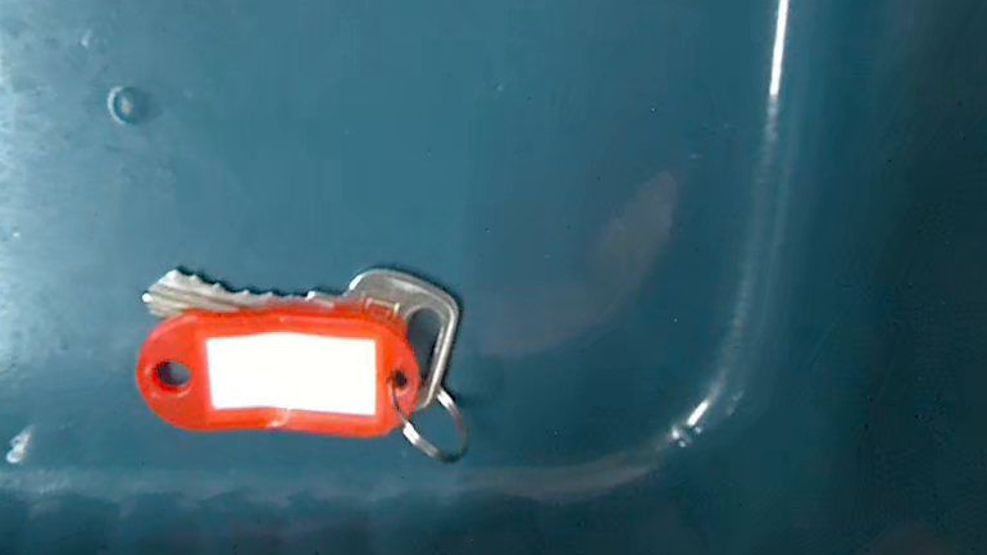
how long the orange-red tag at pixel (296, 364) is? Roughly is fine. My estimate is 5 centimetres.
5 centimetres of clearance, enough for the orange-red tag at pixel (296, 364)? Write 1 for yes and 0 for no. 1
